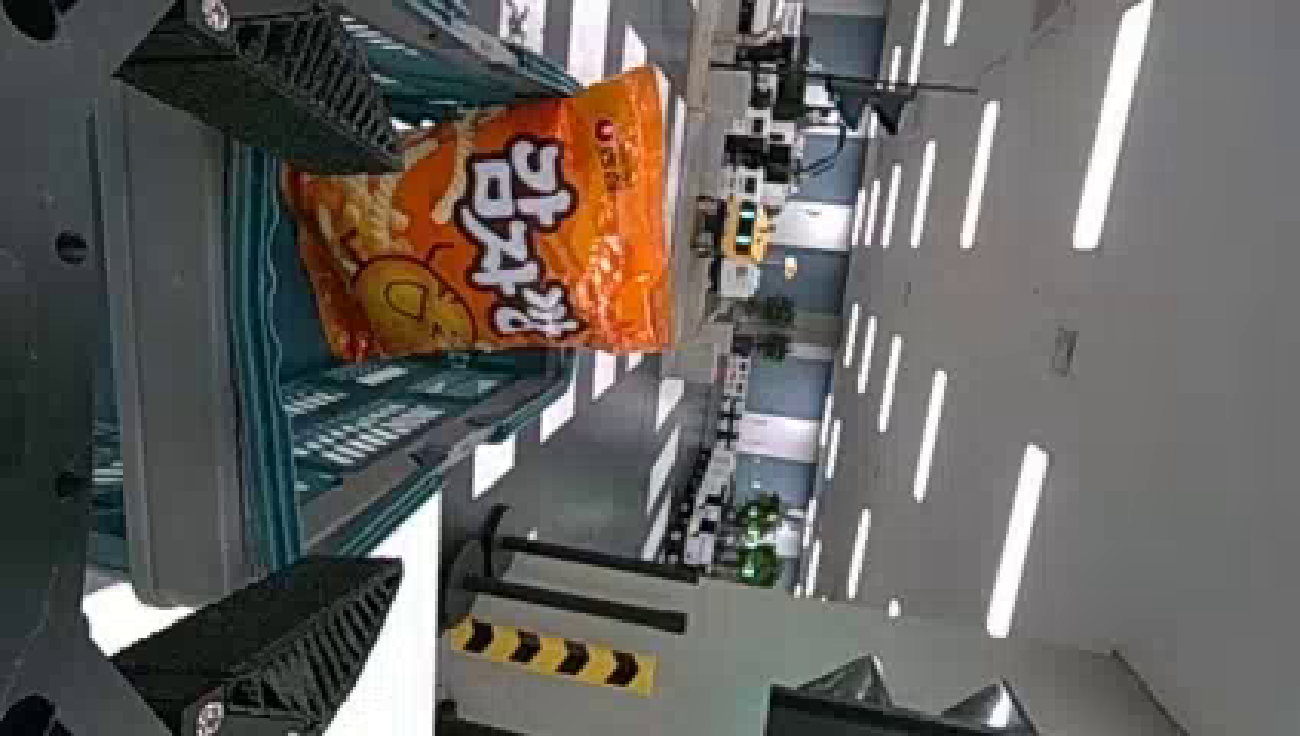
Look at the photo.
**Question:** Quick one: depth of the snack bag, in centimetres?
**Answer:** 38.1 centimetres from the camera.

**Question:** From end to end, how long is the snack bag, in centimetres?
**Answer:** 22.1 centimetres.

**Question:** Wider than 20 centimetres? I mean the snack bag.
**Answer:** No

